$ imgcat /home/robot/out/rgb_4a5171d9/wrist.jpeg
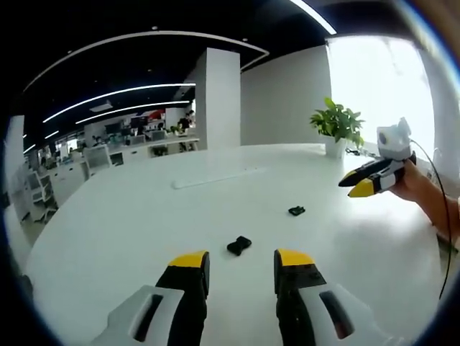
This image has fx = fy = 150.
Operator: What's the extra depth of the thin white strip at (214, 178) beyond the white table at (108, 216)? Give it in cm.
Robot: 21.1
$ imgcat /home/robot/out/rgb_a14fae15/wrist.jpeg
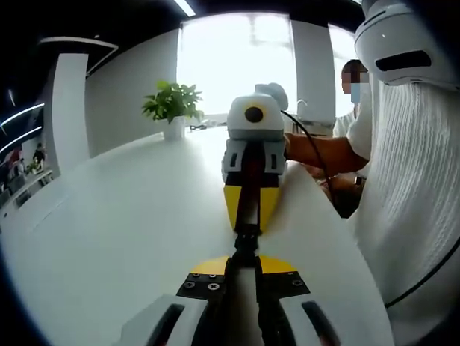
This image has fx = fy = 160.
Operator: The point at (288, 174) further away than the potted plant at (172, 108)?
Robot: nope
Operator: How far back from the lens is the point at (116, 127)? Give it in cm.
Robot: 210.7
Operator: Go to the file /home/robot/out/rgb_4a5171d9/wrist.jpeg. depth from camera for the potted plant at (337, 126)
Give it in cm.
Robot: 65.6
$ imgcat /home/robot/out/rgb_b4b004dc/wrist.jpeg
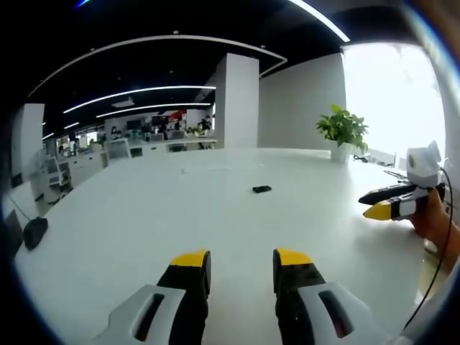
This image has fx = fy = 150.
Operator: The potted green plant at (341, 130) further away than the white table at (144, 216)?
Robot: yep
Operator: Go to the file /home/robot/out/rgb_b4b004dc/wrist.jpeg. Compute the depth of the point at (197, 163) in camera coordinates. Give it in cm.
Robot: 60.6
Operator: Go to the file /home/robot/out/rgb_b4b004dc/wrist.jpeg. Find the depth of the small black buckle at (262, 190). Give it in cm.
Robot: 33.4
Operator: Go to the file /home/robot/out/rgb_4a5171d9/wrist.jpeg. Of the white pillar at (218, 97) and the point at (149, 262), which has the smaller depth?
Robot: point at (149, 262)
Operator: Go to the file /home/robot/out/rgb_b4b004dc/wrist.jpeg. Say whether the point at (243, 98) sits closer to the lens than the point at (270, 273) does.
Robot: nope
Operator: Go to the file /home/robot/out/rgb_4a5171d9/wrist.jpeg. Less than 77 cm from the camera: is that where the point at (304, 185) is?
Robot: yep
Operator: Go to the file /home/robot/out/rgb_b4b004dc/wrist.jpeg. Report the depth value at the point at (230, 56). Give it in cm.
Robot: 202.3
